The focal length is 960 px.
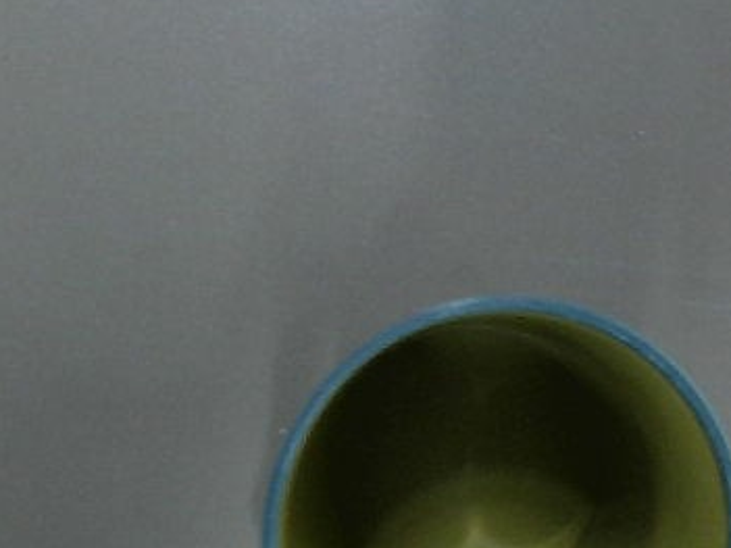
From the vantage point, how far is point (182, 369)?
0.265m

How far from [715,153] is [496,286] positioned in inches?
2.81

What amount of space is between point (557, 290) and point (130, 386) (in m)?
0.120

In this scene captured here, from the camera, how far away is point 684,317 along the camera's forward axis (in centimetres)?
26.2

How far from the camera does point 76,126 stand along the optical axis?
27.0 cm

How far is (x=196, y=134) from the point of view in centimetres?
26.9

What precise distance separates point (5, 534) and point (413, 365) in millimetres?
120

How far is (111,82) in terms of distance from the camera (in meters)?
0.270

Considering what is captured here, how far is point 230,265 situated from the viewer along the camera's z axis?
26.7cm

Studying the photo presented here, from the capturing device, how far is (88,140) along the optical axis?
0.270 m

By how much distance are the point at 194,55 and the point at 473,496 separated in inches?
5.67

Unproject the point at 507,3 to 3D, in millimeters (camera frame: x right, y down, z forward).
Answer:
(40, -76, 269)

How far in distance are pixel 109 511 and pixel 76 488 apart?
1.1cm

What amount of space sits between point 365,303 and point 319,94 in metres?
0.059

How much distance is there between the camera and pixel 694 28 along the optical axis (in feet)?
0.875

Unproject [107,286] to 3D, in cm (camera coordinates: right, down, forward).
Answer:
(-7.1, 0.3, 26.7)

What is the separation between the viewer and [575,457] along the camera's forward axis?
0.854ft

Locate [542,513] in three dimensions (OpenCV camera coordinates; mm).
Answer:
(48, 65, 260)
